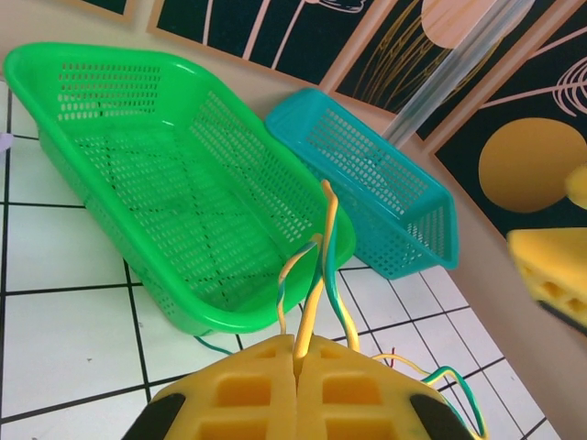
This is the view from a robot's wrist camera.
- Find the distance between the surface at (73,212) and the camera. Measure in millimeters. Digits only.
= 380
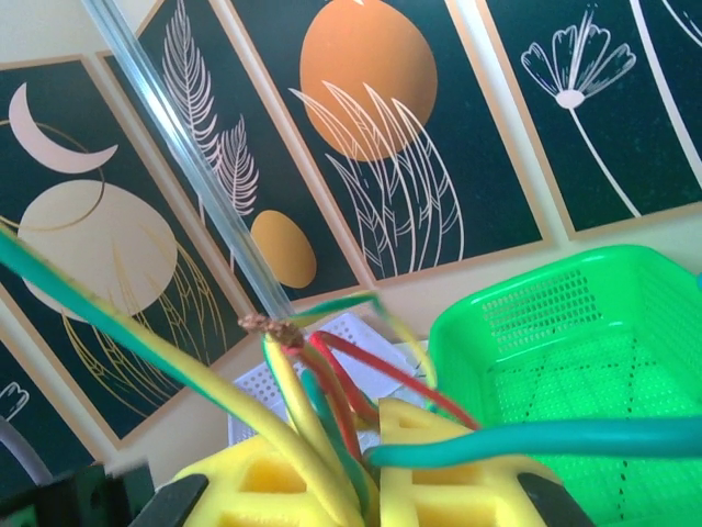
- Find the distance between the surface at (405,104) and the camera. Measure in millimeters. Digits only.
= 613
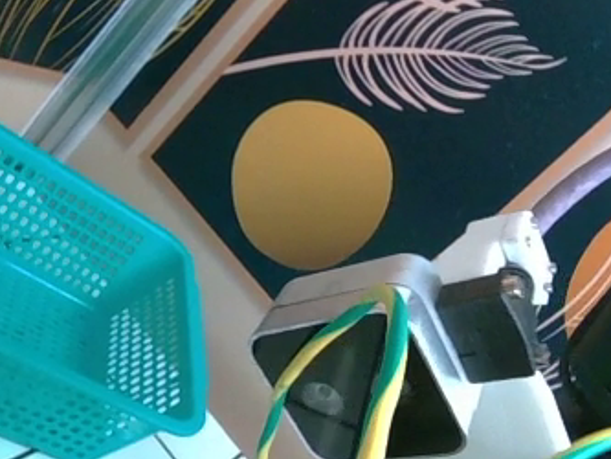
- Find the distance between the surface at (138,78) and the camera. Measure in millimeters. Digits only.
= 829
